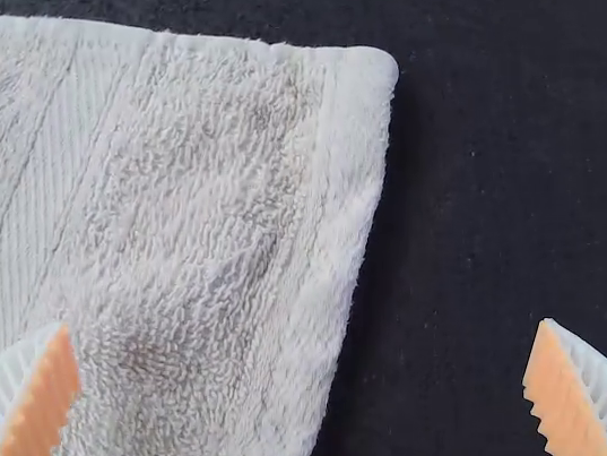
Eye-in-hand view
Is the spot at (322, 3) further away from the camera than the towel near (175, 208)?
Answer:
Yes
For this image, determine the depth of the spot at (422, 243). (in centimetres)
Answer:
13.6 centimetres
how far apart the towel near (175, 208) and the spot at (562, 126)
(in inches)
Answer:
3.8 inches
